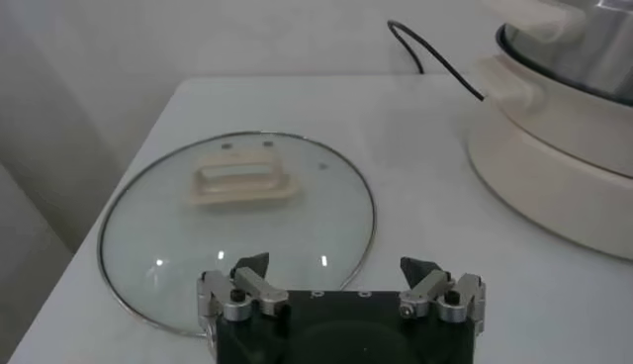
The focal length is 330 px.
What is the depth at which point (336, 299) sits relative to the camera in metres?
0.15

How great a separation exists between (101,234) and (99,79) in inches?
16.23

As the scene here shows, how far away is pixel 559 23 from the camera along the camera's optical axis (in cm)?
24.6

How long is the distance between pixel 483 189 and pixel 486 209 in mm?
33

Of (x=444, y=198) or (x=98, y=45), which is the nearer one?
(x=444, y=198)

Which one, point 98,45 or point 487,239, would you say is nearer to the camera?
point 487,239

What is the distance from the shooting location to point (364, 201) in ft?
1.19

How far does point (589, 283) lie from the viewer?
0.966 feet

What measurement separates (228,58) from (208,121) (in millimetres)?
163

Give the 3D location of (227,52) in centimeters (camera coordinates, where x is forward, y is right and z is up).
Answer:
(57.9, -16.1, 23.3)

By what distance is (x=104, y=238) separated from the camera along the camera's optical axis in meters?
0.32

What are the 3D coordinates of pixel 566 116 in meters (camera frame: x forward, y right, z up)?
(0.277, 0.213, 0.058)

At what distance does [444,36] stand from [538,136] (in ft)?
1.16

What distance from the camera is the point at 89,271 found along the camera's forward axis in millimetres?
295

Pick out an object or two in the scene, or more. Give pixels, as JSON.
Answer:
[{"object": "glass lid", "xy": [238, 223]}]

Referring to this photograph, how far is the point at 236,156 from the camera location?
0.33m

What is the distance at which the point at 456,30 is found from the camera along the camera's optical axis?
57.8 centimetres
